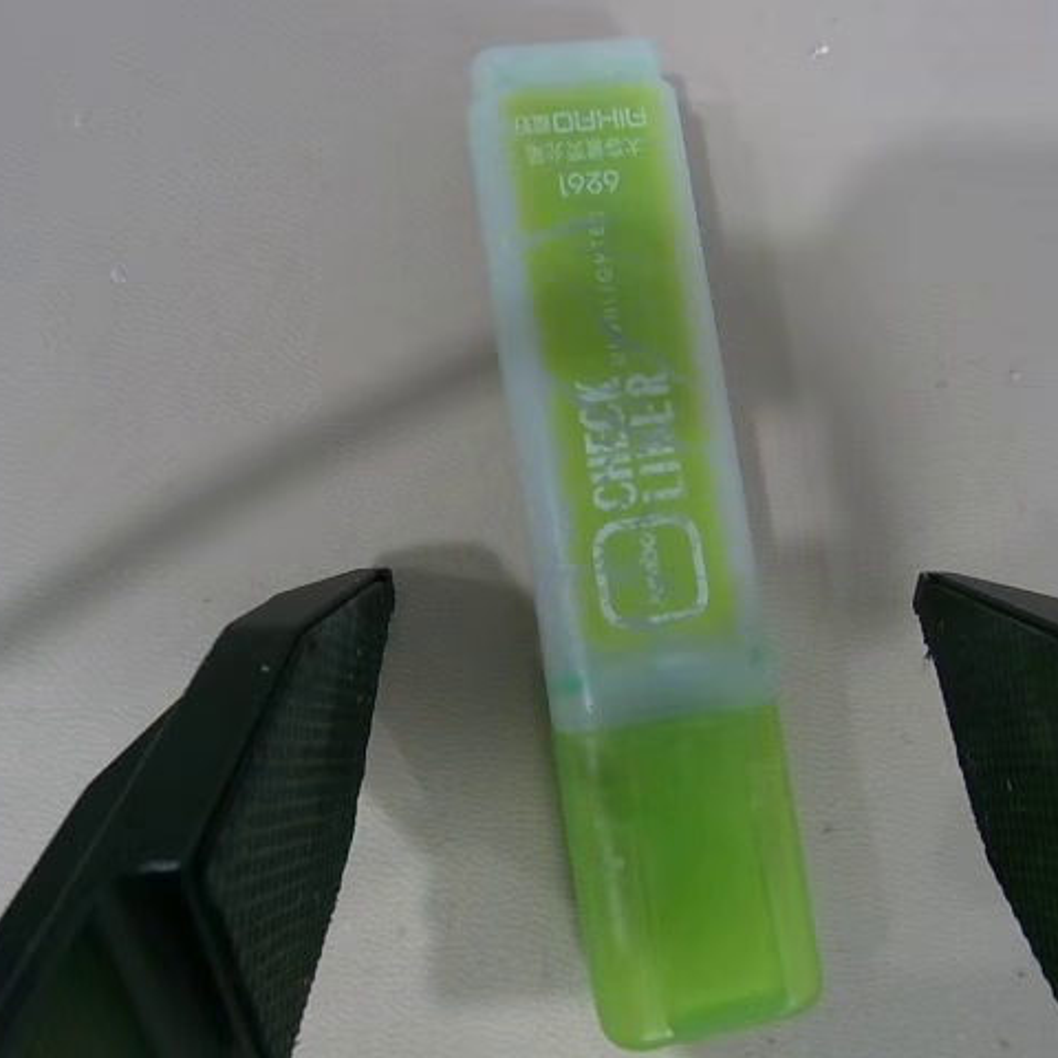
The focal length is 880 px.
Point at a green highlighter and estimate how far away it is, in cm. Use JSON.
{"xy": [671, 748], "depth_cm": 8.8}
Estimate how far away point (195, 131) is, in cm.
10.7
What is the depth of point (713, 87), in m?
0.115
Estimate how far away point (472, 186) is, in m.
0.109
